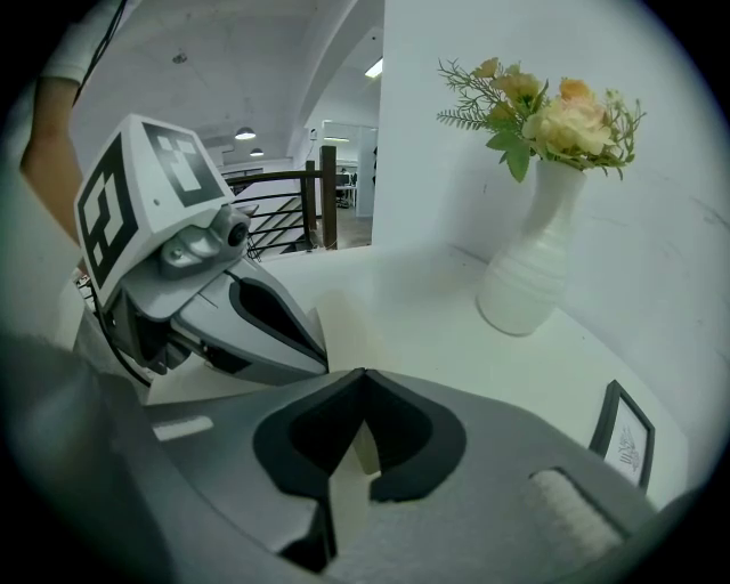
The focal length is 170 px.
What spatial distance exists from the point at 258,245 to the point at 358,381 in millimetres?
2649

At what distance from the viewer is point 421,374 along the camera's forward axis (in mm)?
142

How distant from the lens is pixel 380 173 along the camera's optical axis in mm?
658

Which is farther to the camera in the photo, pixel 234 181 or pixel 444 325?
pixel 234 181

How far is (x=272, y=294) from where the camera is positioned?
0.389ft

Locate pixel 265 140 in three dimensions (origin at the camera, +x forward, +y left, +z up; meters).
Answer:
(3.881, 3.076, 4.448)

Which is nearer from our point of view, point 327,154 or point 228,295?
point 228,295

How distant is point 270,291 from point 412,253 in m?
0.321

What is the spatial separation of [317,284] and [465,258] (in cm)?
33.4

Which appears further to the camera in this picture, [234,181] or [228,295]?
[234,181]

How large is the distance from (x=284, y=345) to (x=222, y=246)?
0.072 metres

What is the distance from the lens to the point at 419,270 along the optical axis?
309 millimetres

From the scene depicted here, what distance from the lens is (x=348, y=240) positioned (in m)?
2.694

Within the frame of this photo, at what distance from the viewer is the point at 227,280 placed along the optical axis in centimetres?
9.2

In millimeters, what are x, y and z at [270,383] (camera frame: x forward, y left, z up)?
(93, 60, -62)

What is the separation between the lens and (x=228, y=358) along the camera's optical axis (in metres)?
0.071

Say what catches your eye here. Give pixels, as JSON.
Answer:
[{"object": "case", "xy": [348, 325]}]

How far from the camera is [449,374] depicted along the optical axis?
5.57 inches
